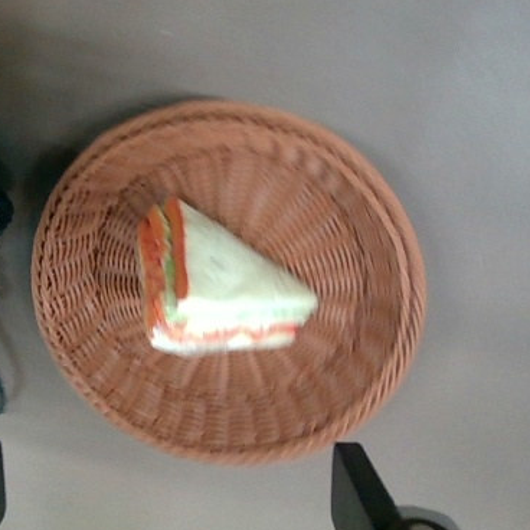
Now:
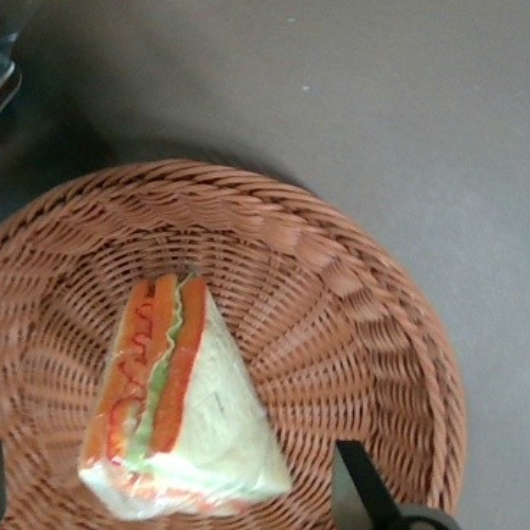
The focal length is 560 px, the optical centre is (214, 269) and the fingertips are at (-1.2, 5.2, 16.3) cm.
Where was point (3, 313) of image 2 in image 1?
[73, 293]
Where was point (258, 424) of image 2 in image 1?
[260, 266]
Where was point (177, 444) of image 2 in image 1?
[190, 294]
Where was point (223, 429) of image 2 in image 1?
[228, 278]
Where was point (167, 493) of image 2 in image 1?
[221, 335]
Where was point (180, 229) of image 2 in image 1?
[145, 174]
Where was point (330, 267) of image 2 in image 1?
[247, 140]
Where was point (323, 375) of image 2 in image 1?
[293, 211]
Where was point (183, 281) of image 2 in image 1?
[163, 204]
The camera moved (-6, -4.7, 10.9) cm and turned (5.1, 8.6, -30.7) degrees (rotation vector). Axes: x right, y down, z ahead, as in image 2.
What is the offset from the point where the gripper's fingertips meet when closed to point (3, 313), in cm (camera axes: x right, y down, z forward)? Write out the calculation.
Same point in image 1: (73, 293)
Lens distortion: small
Corrected for the turn = (73, 293) rotated by (-5.1, -8.6, 30.7) degrees = (-22, 241)
Disparity in y = 241 - 313 = -72 px
Pixels from centre = 241 - 269 = -28 px
Depth = (focal length × move down - pixels from centre × move ahead) / disparity = (560 × (-4.7) - (-28) × 10.9) / (-72) = (-2632 - (-305.2)) / (-72) = -2326.8 / (-72) = 32.3 cm
Right of the camera = (x - centre x) × depth / focal length = (3 - 214) × 32.3 / 560 = -12.2 cm
Down from the camera = (y - centre y) × depth / focal length = (313 - 269) × 32.3 / 560 = 2.5 cm
From the fingertips = (right, down, depth) - fingertips = (-12.2, 2.5, 32.3) - (-1.2, 5.2, 16.3) = (-11.0, -2.7, 16.0) cm
Between the fingers? no
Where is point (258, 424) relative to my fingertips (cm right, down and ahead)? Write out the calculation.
Same point in image 1: (260, 266)
Lens distortion: small
Corrected for the turn = (260, 266) rotated by (-5.1, -8.6, 30.7) degrees = (162, 316)
Disparity in y = 316 - 424 = -108 px
Pixels from centre = 316 - 269 = 47 px
Depth = (focal length × move down - pixels from centre × move ahead) / disparity = (560 × (-4.7) - 47 × 10.9) / (-108) = (-2632 - 512.3) / (-108) = -3144.3 / (-108) = 29.1 cm
Right of the camera = (x - centre x) × depth / focal length = (258 - 214) × 29.1 / 560 = 2.3 cm
Down from the camera = (y - centre y) × depth / focal length = (424 - 269) × 29.1 / 560 = 8.1 cm
From the fingertips = (right, down, depth) - fingertips = (2.3, 8.1, 29.1) - (-1.2, 5.2, 16.3) = (3.5, 2.9, 12.8) cm
Between the fingers? no
